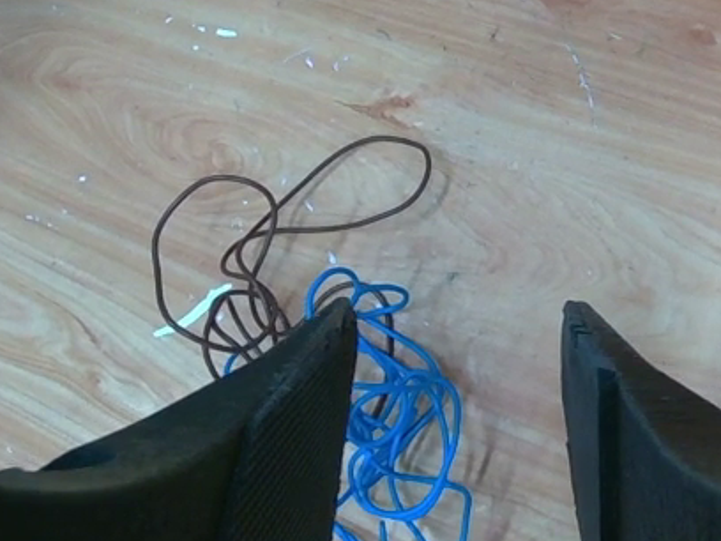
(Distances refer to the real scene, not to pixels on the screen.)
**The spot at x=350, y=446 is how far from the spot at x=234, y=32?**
0.161 m

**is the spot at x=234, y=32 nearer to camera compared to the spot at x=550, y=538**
no

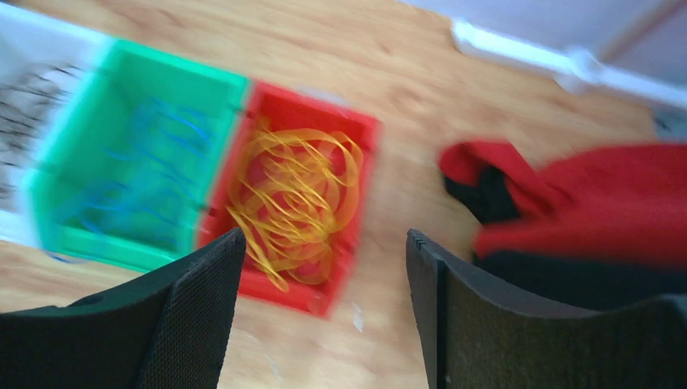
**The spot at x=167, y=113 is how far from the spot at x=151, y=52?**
0.077 m

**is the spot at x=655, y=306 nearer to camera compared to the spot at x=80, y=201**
yes

